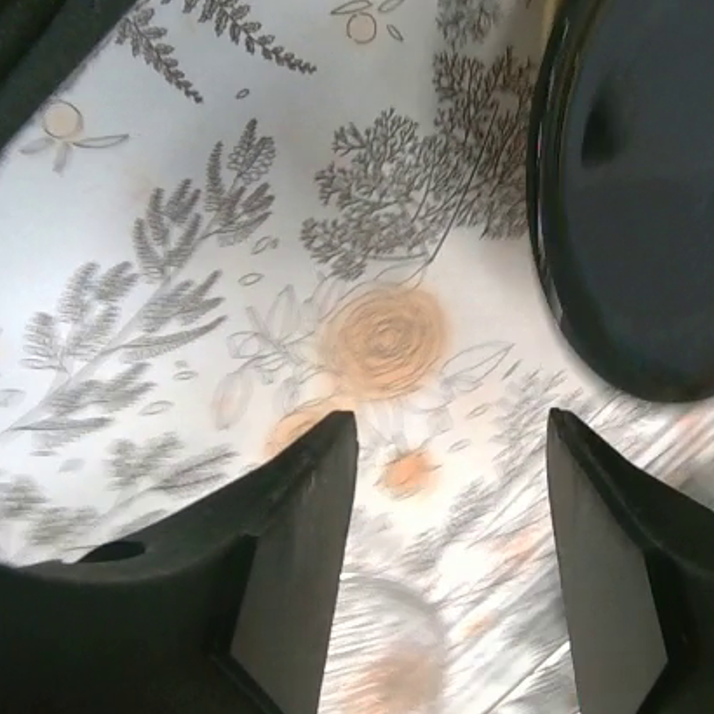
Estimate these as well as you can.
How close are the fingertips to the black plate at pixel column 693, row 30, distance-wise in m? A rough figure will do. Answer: ~0.12 meters
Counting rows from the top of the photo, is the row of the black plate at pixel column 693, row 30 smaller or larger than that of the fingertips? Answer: smaller
